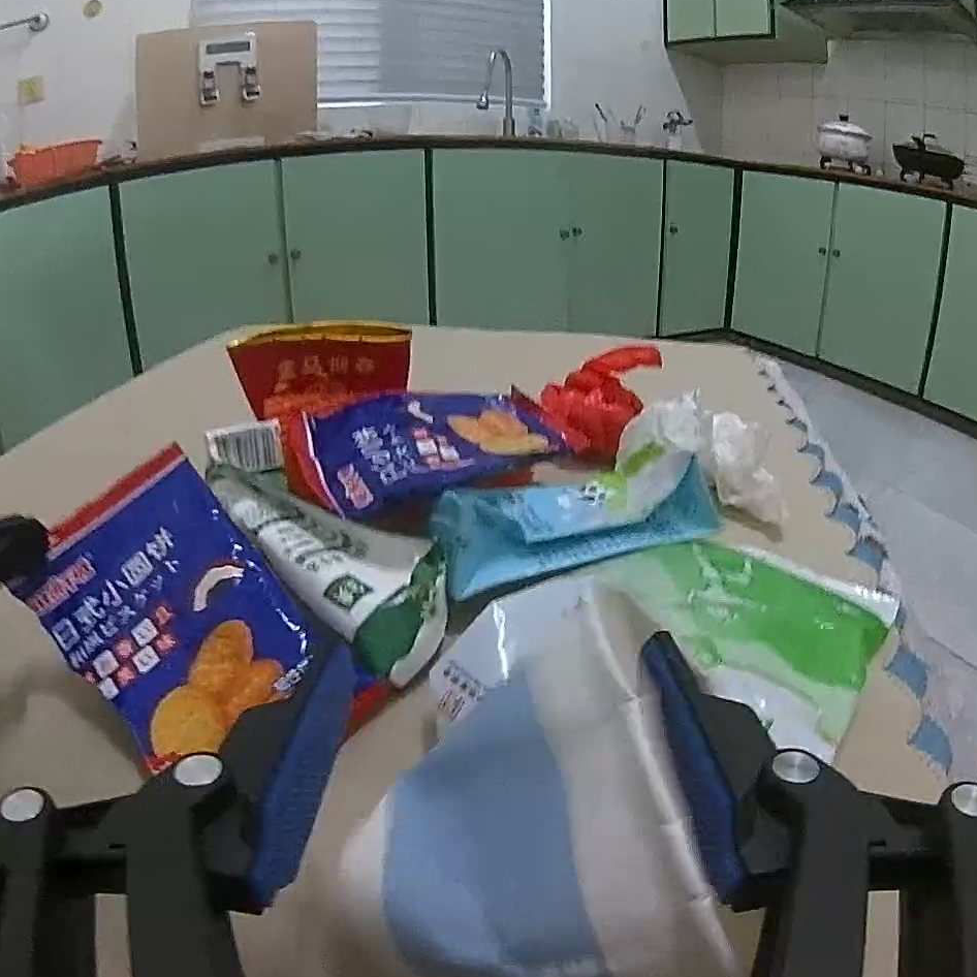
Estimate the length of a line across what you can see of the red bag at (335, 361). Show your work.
True span ≈ 9.3 cm
Edges: (237, 379), (410, 348)
Apparent span = √((410 − 237)² + (379 − 348)²) = 176 px
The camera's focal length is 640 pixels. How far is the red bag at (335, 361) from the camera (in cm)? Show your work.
Depth = focal length × true span / apparent span = 640 × 9.3 / 176 = 33.8 cm
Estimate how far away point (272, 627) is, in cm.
18.4
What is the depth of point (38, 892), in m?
0.04
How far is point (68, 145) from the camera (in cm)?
111.2
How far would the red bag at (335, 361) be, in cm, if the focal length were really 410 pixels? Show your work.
Depth = focal length × true span / apparent span = 410 × 9.3 / 176 = 21.7 cm
